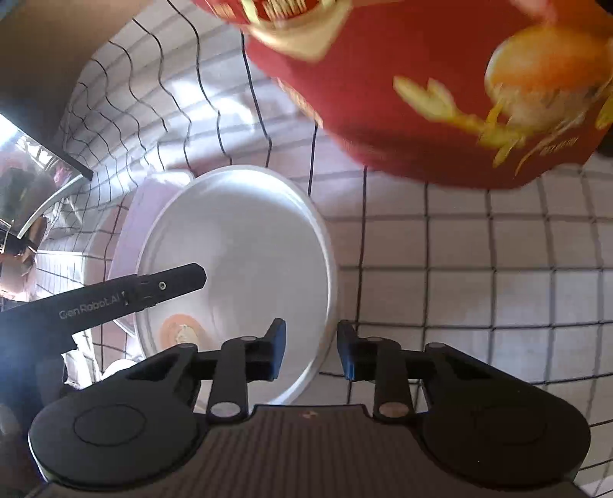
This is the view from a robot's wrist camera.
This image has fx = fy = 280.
Q: how far away is the point at (228, 271) from the camera in this shot
[cm] A rough figure will do.
A: 17 centimeters
Q: Which of the bowl located at (237, 237) or the tub located at (141, 207) is the shorter distance from the camera?
A: the bowl
Q: Which one is more in the foreground, the point at (547, 181) or the bag located at (421, 115)?
A: the bag located at (421, 115)
